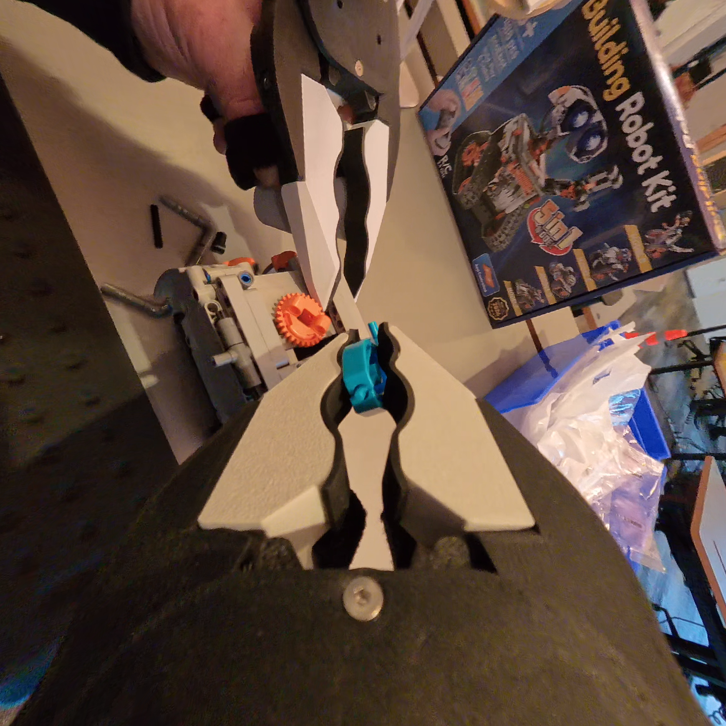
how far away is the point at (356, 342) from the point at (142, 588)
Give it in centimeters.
Straight line: 8.4 cm.
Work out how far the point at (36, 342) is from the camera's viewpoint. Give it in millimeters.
I'd say 178 mm.
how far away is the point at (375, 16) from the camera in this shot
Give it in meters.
Roughly 0.163 m from the viewpoint.
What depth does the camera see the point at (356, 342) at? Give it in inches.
It's 4.6 in away.
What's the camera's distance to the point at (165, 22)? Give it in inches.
It's roughly 6.1 in from the lens.
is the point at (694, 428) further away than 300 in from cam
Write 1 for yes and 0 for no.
0
